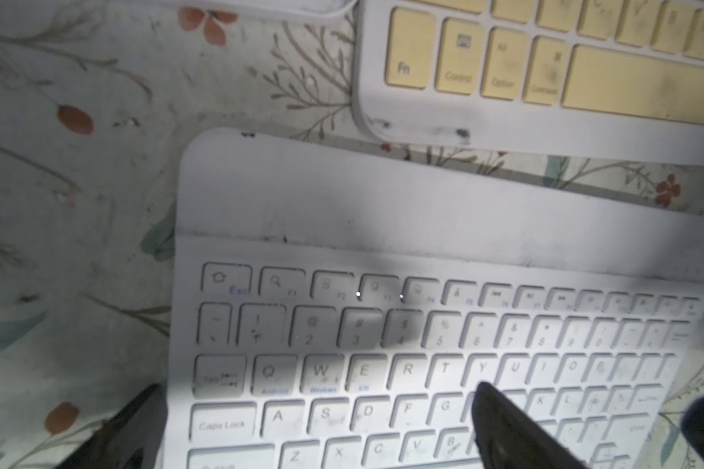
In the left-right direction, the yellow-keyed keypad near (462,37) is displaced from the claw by 4.4 cm to the right.
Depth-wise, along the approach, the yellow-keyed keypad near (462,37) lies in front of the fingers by 4.3 cm.
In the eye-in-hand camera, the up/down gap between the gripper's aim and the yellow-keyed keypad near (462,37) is 9.3 cm up.
